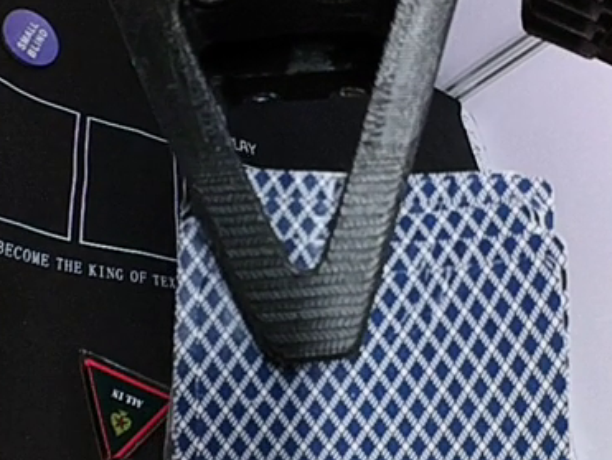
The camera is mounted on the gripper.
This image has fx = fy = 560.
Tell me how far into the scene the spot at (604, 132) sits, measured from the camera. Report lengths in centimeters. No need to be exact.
That's 67 cm.

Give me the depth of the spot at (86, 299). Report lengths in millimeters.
Maybe 309 mm.

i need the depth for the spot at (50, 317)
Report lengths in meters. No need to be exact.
The camera is 0.29 m from the spot at (50, 317).

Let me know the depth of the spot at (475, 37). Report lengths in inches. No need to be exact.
31 in from the camera.

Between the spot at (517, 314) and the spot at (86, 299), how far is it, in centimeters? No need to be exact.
28 cm

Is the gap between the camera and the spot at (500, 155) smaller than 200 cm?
Yes

